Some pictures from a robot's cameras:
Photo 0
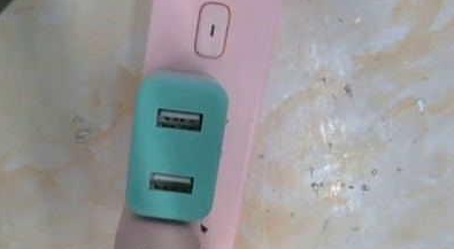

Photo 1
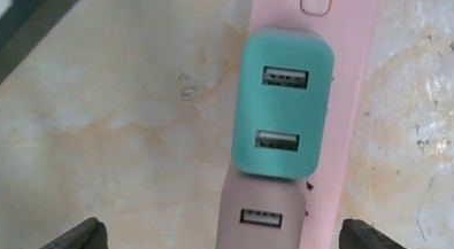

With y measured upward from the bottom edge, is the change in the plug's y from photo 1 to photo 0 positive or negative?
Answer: Negative
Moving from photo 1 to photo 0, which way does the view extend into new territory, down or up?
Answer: Up
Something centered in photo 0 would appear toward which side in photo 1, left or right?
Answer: Right
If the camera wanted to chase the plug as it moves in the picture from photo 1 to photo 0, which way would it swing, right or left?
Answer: Left
